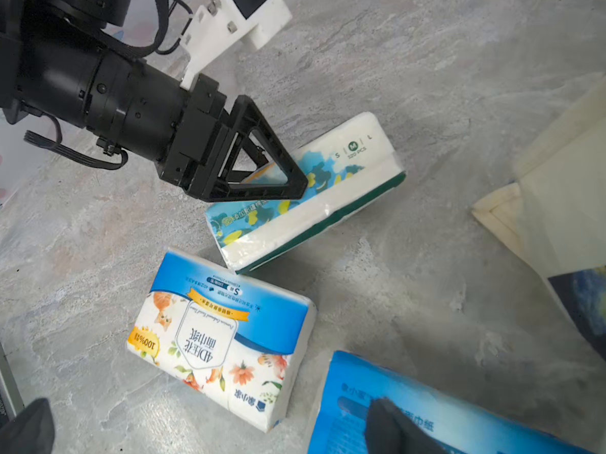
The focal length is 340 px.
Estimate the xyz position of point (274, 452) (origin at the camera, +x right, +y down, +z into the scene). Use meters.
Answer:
(-0.026, 0.174, 0.287)

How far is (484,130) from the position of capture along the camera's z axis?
0.364m

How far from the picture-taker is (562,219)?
0.220m

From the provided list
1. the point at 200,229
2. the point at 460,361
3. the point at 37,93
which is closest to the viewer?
the point at 37,93

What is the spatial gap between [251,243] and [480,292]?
18.6 centimetres

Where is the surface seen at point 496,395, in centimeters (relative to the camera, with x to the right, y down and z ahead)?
(13.2, 11.3, 29.0)

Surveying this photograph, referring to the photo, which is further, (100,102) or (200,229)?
(200,229)

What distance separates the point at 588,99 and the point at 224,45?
0.629 ft

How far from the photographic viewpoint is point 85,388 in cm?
32.0

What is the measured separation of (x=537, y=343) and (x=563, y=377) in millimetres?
23

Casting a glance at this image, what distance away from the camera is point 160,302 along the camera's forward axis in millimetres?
265

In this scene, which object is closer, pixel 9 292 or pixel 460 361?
pixel 460 361

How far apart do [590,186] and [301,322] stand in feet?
0.543

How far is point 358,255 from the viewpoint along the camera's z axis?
337 mm

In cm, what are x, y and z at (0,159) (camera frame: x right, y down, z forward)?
(-48.1, -10.2, 44.6)

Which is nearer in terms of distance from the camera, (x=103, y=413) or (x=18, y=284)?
(x=103, y=413)

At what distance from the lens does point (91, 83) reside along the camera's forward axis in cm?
17.4

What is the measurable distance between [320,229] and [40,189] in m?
0.426

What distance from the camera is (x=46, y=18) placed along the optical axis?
16.0 cm

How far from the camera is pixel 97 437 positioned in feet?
0.989

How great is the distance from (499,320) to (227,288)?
208 mm

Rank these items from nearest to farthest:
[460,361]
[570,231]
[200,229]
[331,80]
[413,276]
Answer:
[570,231], [460,361], [413,276], [200,229], [331,80]

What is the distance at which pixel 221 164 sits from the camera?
211 mm
